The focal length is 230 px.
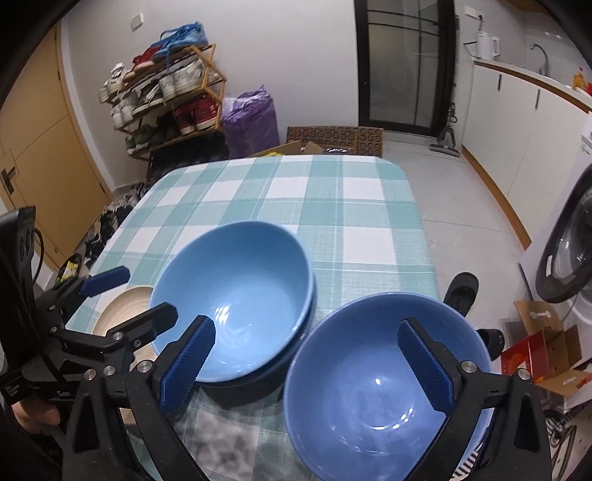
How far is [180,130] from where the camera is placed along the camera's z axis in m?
0.852

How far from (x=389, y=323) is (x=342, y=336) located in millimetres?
46

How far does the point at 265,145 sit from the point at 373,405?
1.034 m

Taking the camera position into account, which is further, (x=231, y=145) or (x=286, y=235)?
(x=231, y=145)

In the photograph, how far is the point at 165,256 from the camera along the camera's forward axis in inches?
13.95

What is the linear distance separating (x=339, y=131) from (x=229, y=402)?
3.751 feet

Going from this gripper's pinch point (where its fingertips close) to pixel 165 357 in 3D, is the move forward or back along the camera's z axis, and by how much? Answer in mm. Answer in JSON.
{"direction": "back", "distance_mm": 59}

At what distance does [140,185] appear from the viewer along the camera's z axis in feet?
4.124

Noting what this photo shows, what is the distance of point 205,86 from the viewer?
70.2cm

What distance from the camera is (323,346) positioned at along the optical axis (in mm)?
178

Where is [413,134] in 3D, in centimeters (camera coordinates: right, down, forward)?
(86.8, -99.0, 150.7)

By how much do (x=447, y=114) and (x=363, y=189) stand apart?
1.598m

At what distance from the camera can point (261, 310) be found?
251 millimetres

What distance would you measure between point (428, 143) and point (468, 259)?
1.201 meters

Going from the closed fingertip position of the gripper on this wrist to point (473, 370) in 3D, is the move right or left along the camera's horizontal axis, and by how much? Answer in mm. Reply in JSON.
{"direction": "right", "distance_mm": 60}

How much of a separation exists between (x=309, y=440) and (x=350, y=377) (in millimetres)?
89

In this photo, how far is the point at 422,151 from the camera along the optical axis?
57.52 inches

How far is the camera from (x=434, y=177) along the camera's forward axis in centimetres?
122.7

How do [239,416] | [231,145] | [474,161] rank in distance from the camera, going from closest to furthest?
[239,416]
[231,145]
[474,161]

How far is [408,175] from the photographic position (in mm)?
1236

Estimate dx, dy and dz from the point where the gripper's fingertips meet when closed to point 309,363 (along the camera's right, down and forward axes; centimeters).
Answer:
(0.1, 4.8, 3.6)

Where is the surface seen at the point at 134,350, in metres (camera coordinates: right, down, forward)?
(-0.100, 0.054, 0.094)

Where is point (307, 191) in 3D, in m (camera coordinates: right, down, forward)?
(0.002, -0.124, 0.429)

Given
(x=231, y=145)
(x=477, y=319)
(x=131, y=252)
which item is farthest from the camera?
(x=231, y=145)

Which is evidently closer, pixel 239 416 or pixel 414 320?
pixel 414 320

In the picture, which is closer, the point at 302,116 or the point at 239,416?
the point at 239,416

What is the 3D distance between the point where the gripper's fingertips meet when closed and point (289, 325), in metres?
0.108
